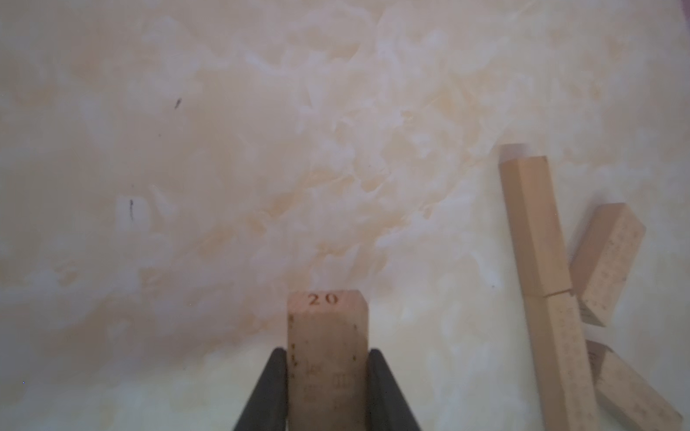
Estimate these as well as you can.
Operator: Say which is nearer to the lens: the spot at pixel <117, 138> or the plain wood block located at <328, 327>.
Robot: plain wood block located at <328, 327>
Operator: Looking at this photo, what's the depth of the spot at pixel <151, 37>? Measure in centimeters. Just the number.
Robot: 12.5
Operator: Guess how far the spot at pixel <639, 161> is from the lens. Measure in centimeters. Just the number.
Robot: 24.0
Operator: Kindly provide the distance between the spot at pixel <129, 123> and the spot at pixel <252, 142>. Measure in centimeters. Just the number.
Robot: 5.2
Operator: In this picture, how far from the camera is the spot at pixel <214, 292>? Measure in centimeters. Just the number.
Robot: 12.7
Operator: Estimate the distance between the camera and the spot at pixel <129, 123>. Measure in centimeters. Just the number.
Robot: 11.9
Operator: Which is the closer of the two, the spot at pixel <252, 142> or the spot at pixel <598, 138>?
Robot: spot at pixel <252, 142>
